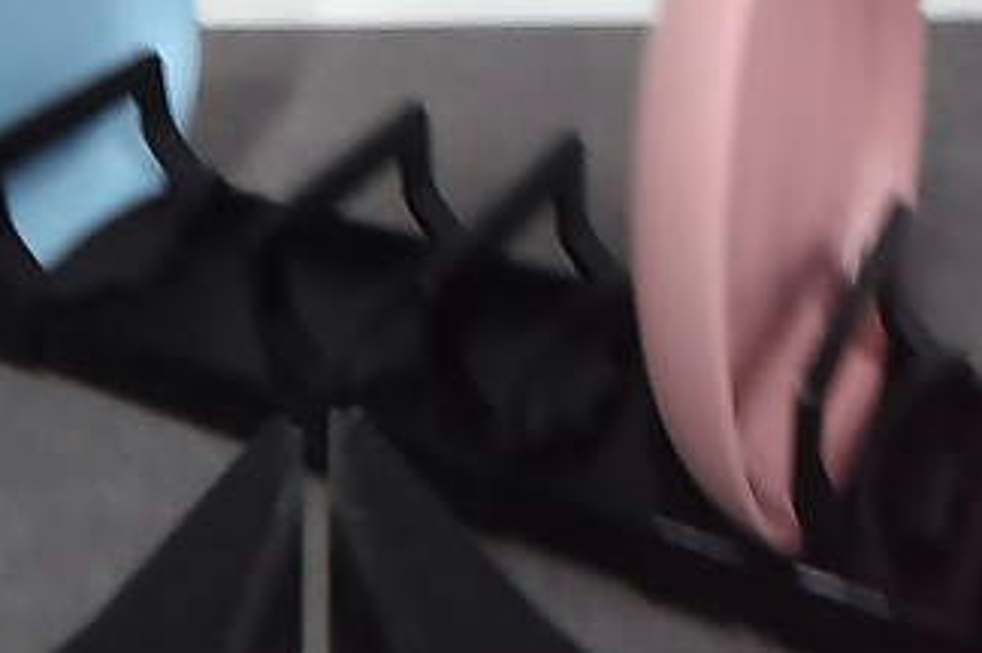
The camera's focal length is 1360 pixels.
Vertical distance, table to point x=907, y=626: 0.02m
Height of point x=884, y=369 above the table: 0.02m
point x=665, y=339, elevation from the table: 0.10m
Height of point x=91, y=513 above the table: 0.00m
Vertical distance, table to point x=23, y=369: 0.00m
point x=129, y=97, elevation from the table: 0.06m
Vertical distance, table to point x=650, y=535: 0.02m
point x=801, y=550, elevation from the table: 0.03m
